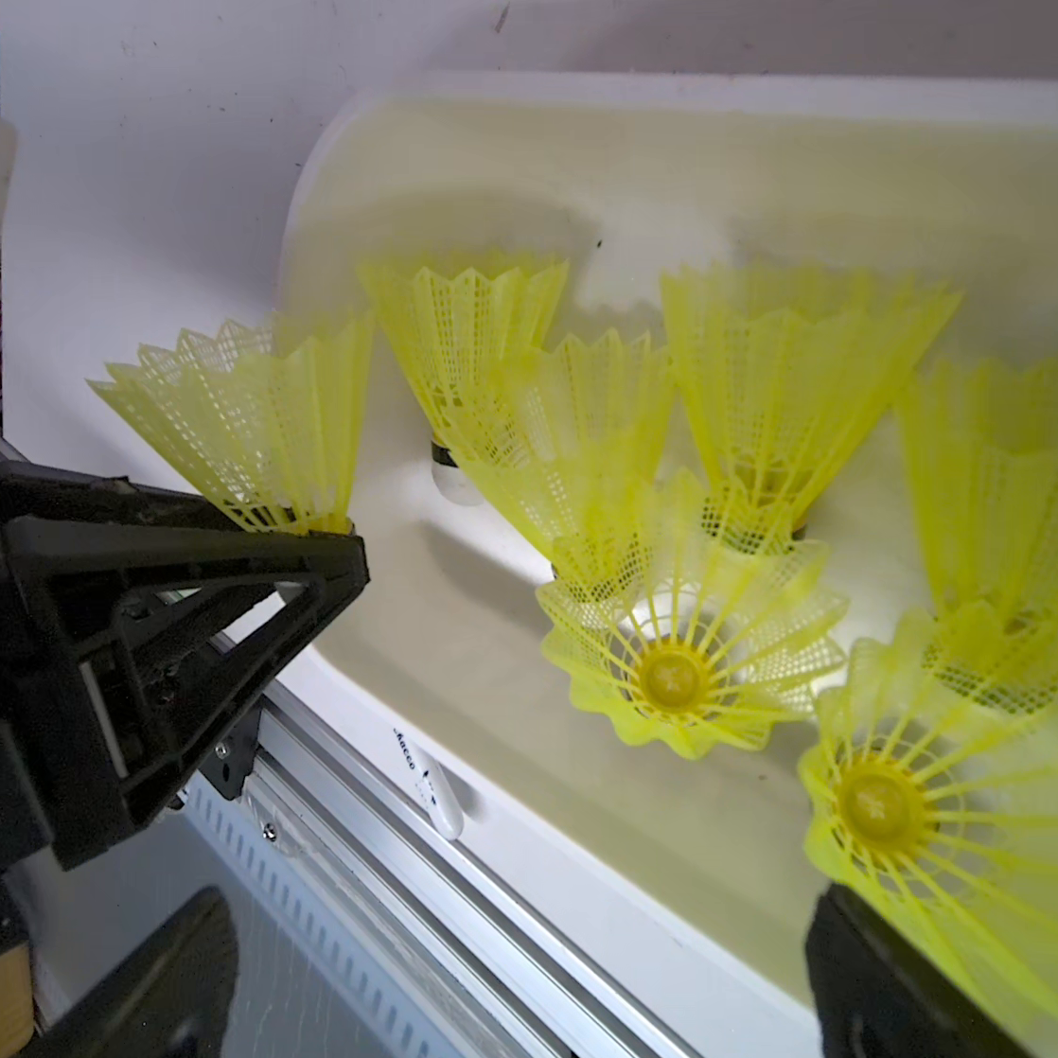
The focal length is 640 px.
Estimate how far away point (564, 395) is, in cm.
18.4
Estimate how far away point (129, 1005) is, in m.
0.075
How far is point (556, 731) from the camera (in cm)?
20.6
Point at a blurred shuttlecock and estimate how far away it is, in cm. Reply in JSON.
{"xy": [932, 838], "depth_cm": 14.1}
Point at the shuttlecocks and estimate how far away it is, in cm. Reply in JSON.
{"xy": [785, 376], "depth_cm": 14.9}
